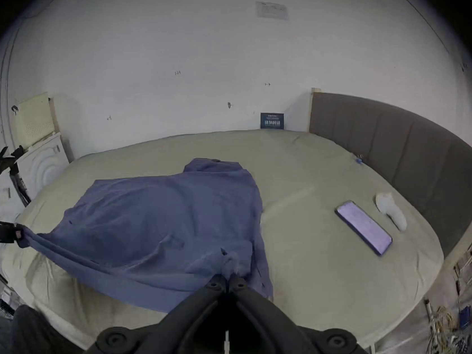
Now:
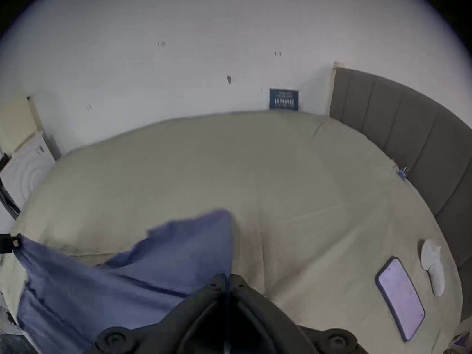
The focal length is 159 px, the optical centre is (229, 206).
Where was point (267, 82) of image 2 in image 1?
[259, 107]
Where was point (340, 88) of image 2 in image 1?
[316, 108]
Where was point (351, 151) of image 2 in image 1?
[319, 150]
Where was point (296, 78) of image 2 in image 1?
[282, 103]
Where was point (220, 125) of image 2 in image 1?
[222, 139]
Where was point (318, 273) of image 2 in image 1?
[290, 204]
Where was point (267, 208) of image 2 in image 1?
[256, 177]
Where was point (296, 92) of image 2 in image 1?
[282, 115]
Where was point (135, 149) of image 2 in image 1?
[156, 152]
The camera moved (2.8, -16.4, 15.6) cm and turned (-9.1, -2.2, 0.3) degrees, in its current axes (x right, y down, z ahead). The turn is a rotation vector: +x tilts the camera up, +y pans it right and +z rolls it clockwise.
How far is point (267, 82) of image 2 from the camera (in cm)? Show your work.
Match in image 1: (259, 107)
Lens distortion: too large to triangulate
Depth ≈ 69.3 cm
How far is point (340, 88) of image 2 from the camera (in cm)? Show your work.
Match in image 1: (316, 108)
Lens distortion: too large to triangulate
Depth ≈ 53.9 cm
